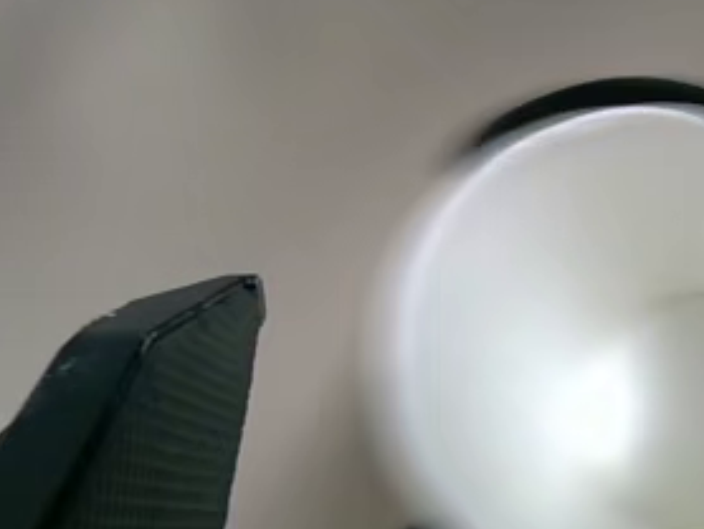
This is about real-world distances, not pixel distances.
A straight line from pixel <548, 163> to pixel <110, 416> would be 115 mm long.
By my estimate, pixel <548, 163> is 171 mm from the camera.
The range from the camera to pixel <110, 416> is 71 mm.
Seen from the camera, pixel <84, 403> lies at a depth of 73 mm.
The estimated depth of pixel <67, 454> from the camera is 68 mm.
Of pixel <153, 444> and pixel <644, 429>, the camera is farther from pixel <644, 429>.
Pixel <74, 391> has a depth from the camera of 74 mm.
